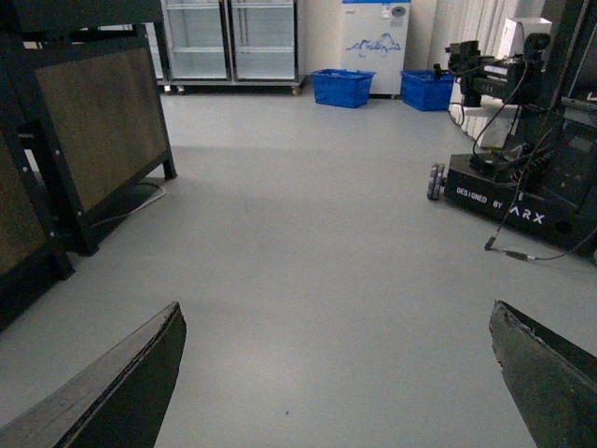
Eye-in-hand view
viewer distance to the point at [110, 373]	7 cm
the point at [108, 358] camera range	7 cm
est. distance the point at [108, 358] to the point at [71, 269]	123 cm
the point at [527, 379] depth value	8 cm
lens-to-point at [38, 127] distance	101 cm
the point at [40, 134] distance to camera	102 cm
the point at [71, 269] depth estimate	112 cm
